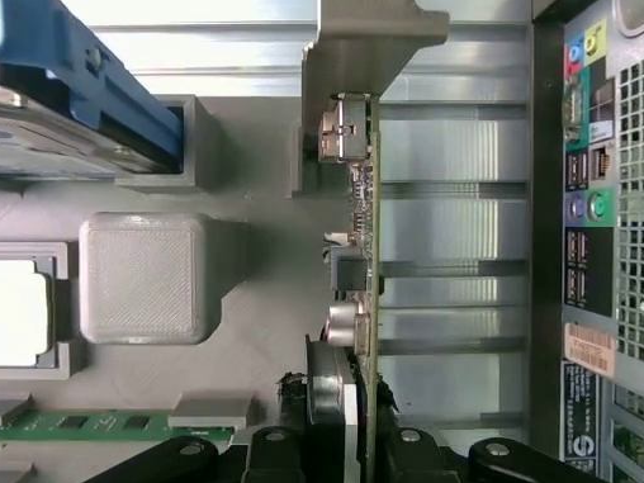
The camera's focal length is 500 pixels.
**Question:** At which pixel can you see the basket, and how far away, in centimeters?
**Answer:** no basket in view

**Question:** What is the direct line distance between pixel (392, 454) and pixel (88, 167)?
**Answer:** 15.9 cm

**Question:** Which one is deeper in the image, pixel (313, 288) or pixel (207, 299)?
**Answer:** pixel (313, 288)

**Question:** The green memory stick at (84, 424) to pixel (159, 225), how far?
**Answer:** 17.3 cm

